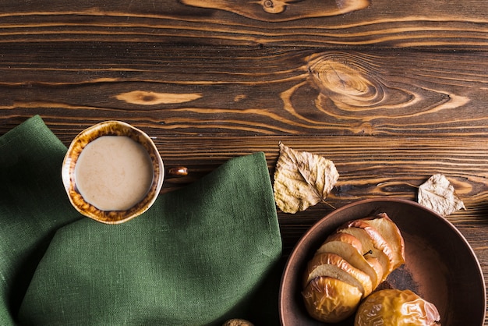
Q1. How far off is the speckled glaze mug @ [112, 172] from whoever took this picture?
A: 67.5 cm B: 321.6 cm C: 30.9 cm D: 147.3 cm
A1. A

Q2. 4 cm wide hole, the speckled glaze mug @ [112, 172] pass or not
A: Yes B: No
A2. B

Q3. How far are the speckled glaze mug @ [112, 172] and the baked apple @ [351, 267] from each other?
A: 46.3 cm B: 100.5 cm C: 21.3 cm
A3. C

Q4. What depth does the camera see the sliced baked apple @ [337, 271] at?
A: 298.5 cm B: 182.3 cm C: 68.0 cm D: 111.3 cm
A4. C

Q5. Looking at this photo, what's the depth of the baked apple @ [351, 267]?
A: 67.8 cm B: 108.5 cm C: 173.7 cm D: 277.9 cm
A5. A

